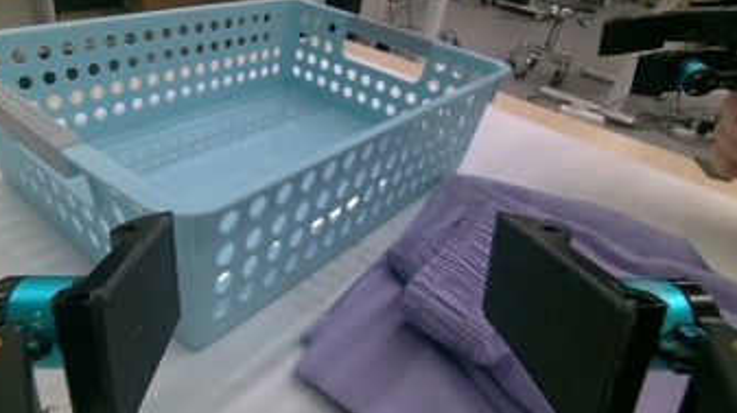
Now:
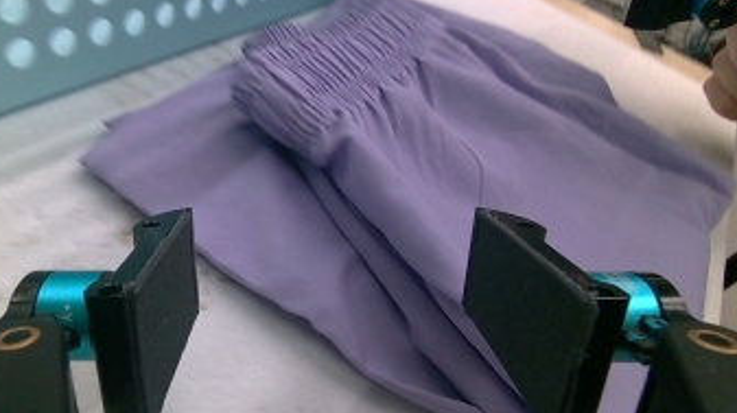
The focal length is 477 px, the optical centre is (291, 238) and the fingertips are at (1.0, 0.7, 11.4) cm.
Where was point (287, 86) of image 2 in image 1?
[449, 305]
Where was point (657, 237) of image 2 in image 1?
out of view
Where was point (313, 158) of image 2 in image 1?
[477, 361]
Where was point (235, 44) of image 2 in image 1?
[370, 242]
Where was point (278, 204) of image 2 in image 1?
[451, 398]
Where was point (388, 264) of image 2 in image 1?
out of view
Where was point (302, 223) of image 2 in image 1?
out of view
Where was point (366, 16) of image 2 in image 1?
[479, 218]
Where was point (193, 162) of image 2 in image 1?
[376, 364]
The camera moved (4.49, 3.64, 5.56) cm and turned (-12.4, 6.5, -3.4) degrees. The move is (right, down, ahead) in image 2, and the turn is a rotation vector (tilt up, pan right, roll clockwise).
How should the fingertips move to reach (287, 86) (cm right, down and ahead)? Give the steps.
Match in image 1: (449, 305)
Lens distortion: small
Corrected for the turn = (449, 305) rotated by (12.4, -6.5, 3.4) degrees = (389, 208)
Shift in y = 208 − 86 = 122 px
Pixels from centre = 208 − 238 = -30 px
Depth = (focal length × move down − pixels from centre × move ahead) / shift = (477 × 3.64 − (-30) × 5.56) / 122 = (1736.28 − (-166.8)) / 122 = 1903.08 / 122 = 15.6 cm
Right of the camera = (x − centre x) × depth / focal length = (287 − 291) × 15.6 / 477 = -0.1 cm
Down from the camera = (y − centre y) × depth / focal length = (86 − 238) × 15.6 / 477 = -5.0 cm
From the fingertips = (right, down, depth) − fingertips = (-0.1, -5.0, 15.6) − (1.0, 0.7, 11.4) = (-1.1, -5.7, 4.2) cm
Between the fingers? no
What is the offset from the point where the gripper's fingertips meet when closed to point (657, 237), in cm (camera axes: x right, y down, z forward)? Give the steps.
Match in image 1: out of view, so can't triangulate
Estimated depth ≈ 19.8 cm
Right of the camera ≈ 15.4 cm
Down from the camera ≈ -0.1 cm
From the fingertips = (right, down, depth) − fingertips = (15.4, -0.1, 19.8) − (1.0, 0.7, 11.4) = (14.4, -0.8, 8.4) cm
Between the fingers? no
